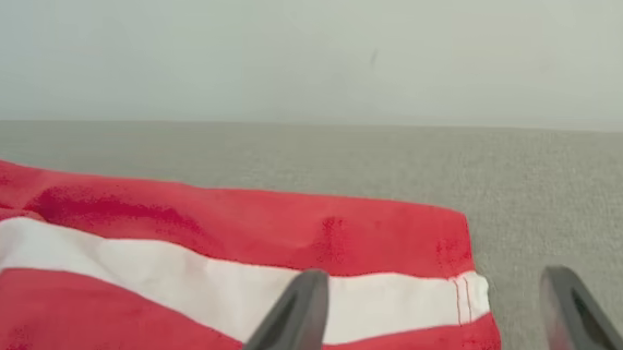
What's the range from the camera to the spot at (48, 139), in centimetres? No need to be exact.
Roughly 52 centimetres.
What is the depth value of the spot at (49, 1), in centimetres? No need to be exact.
Looks like 70 centimetres.
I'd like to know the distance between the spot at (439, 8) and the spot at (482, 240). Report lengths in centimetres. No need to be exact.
Estimated: 32 centimetres.
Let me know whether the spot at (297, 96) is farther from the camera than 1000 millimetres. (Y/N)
N
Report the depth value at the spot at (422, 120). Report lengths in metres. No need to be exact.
The spot at (422, 120) sits about 0.60 metres away.
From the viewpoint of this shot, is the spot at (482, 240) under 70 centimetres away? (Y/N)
Y
